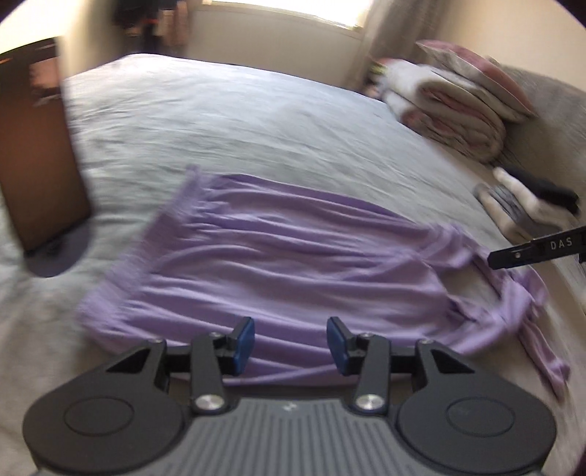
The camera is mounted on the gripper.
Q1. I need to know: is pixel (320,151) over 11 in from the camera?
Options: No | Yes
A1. Yes

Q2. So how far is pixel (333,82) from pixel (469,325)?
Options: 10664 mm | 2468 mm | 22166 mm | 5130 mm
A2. 2468 mm

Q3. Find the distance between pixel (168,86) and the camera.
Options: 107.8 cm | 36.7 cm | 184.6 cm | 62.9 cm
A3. 62.9 cm

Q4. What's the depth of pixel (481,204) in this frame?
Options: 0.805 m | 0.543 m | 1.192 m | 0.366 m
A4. 0.543 m

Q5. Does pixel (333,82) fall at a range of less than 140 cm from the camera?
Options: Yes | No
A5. No

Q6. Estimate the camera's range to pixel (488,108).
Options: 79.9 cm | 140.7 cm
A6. 79.9 cm

